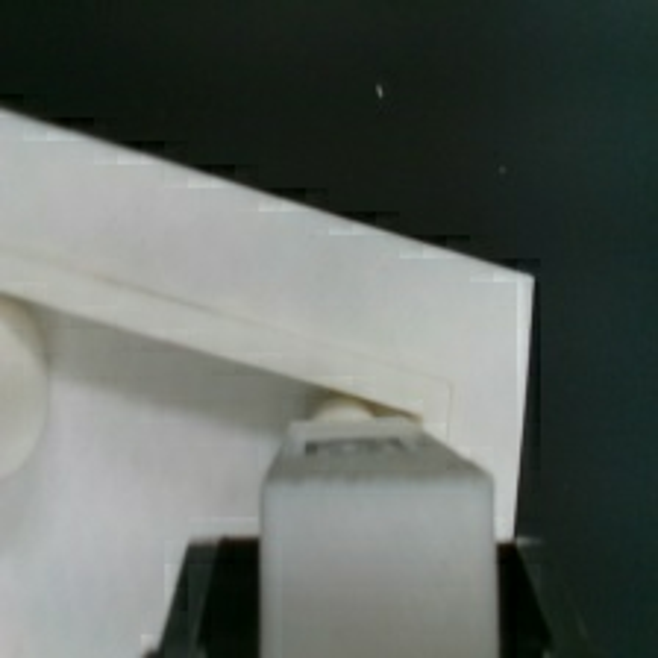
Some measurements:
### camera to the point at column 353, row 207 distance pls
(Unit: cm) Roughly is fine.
About 16 cm from the camera.

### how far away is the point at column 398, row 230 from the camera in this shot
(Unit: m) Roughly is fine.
Maybe 0.16 m.

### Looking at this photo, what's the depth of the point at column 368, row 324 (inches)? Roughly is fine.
5 in, roughly.

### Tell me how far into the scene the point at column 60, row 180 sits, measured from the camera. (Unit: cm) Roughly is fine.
It's roughly 13 cm from the lens.

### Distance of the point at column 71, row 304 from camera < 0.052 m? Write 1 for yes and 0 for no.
0

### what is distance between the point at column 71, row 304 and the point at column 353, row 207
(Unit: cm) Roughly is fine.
It comes to 9 cm.

